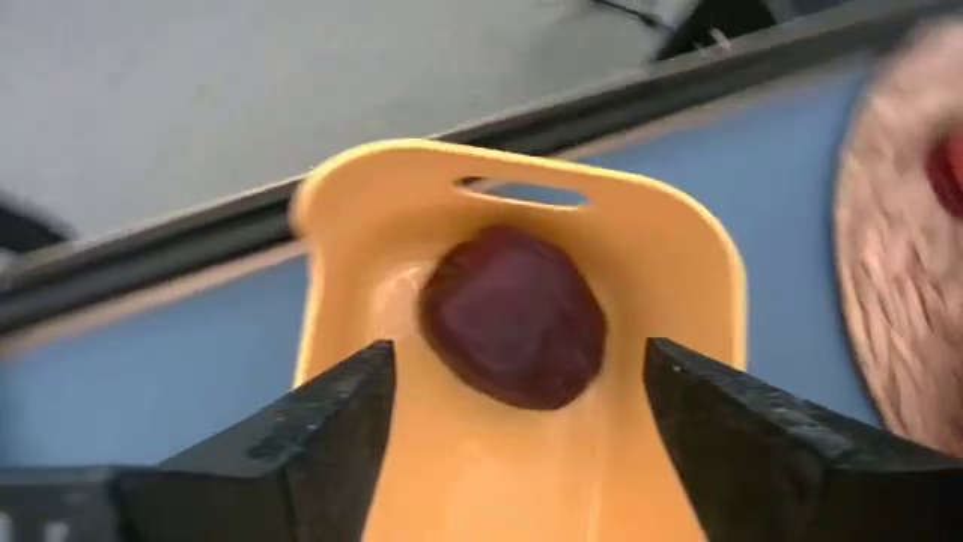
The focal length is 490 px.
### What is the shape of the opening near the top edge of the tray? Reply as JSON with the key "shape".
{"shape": "elongated oval"}

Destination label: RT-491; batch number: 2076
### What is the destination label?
The destination label is RT-491.

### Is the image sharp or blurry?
The image is rather blurry overall.

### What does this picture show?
A black two-fingered gripper is over a yellow-orange tray holding a dark red, rounded object, on a blue surface with part of a pinkish-brown item holding something red at the right edge.

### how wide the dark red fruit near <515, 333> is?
6.0 centimeters

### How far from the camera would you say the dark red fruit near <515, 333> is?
17.4 centimeters

